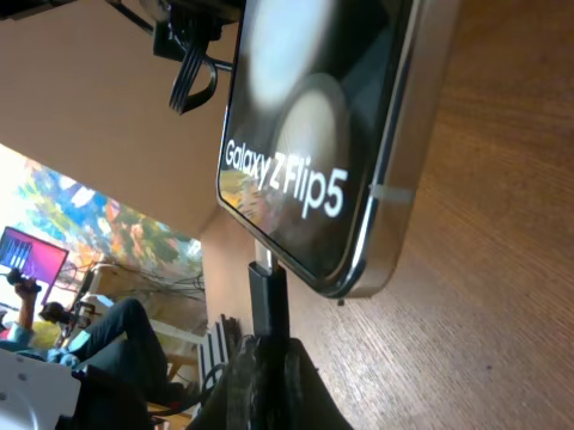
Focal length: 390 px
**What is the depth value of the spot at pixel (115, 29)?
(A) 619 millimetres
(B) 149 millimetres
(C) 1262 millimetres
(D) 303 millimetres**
A

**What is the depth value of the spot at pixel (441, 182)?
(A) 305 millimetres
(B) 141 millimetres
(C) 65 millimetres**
A

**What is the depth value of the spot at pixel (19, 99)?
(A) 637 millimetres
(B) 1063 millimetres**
A

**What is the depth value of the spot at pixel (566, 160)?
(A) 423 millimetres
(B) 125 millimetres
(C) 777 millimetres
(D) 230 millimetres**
D

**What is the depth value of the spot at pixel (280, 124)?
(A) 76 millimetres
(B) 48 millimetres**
A

